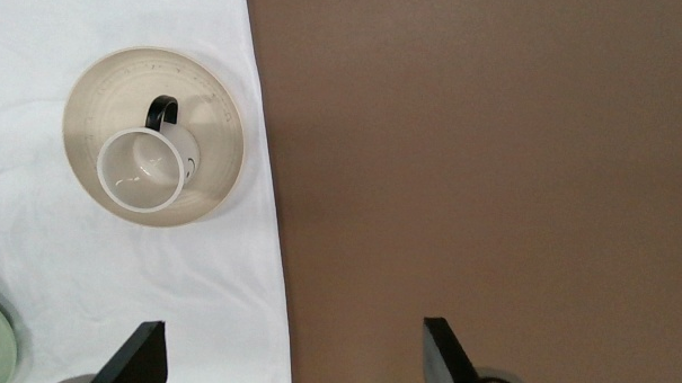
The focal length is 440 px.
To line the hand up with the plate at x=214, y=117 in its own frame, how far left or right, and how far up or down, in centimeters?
12.2 centimeters to the left, 7.8 centimeters up

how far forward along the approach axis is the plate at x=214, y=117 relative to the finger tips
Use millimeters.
approximately 396 millimeters

